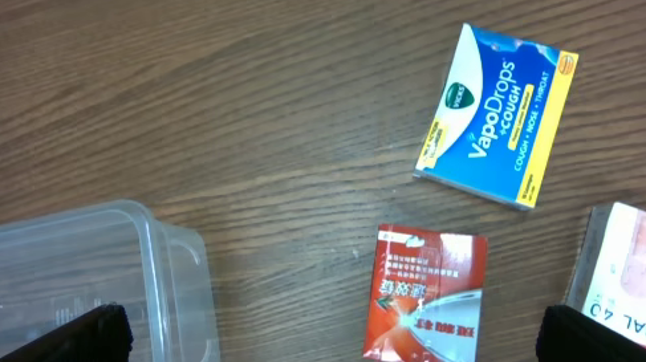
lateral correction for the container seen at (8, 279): Left
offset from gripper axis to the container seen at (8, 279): 26.2 cm left, 15.3 cm down
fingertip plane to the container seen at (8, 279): 20.6 cm
